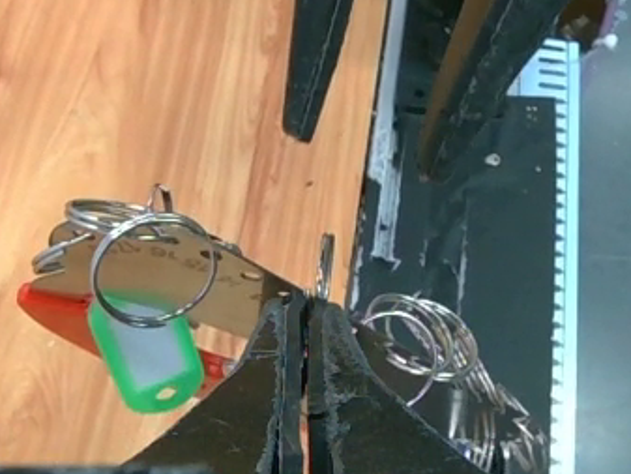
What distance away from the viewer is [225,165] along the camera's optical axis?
0.505 m

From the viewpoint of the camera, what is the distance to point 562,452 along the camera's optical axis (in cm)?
43.3

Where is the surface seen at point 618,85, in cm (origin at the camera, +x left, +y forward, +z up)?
(-20.0, 53.2, 10.0)

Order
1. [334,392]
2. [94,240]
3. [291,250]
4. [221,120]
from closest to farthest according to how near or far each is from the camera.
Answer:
[334,392]
[94,240]
[291,250]
[221,120]

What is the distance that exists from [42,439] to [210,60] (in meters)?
0.259

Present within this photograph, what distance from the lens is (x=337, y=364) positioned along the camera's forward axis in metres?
0.111

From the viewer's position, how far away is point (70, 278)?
0.157 m

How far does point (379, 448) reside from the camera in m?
0.083

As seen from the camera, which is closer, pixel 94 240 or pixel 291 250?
pixel 94 240

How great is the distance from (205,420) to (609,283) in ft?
1.396

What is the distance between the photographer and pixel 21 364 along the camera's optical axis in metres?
0.451

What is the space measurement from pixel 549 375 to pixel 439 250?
94 millimetres

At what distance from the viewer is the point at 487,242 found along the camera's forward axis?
482mm

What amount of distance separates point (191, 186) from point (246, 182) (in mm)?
33

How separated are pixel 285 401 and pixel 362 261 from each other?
1.256 ft

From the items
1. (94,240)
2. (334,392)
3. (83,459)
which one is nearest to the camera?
(334,392)

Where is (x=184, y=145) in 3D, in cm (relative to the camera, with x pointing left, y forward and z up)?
(8.3, 51.0, 5.8)

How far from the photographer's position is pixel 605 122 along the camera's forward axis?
1.704 feet

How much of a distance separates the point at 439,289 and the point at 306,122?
1.127 ft

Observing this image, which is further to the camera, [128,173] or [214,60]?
[214,60]

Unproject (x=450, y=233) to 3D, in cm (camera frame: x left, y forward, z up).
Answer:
(-8.0, 48.5, 0.2)

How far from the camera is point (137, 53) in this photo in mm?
539
